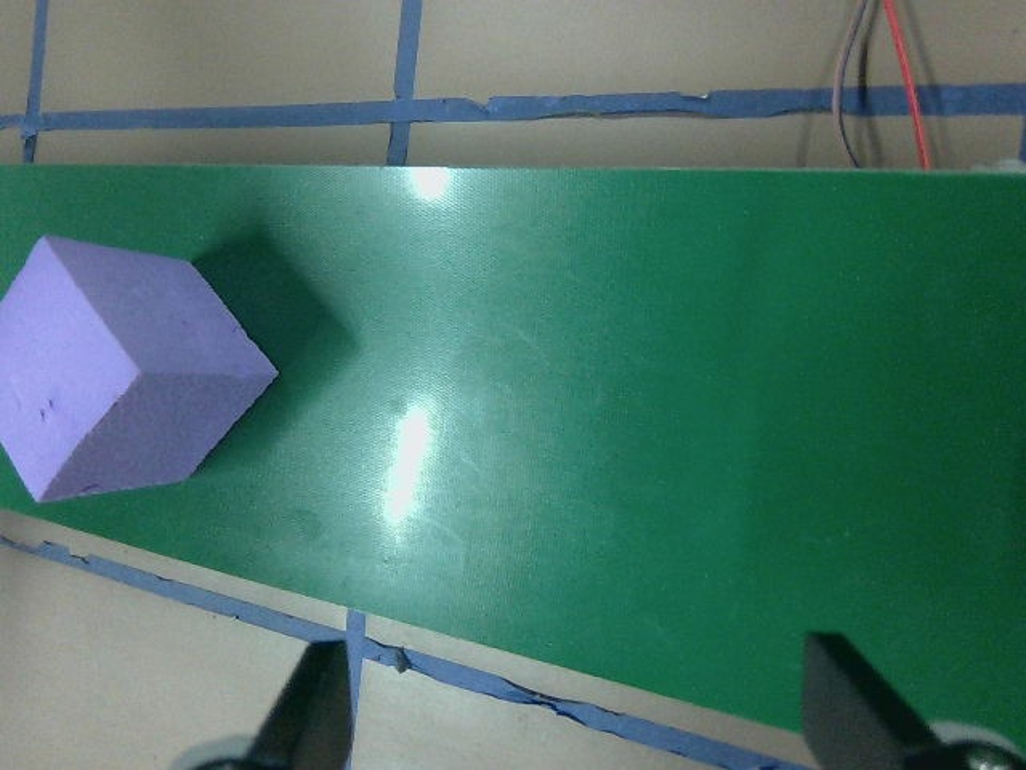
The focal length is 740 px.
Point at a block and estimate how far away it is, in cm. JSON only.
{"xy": [130, 369], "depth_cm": 21.4}
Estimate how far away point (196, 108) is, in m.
0.370
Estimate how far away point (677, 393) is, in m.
0.211
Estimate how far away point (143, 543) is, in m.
0.288
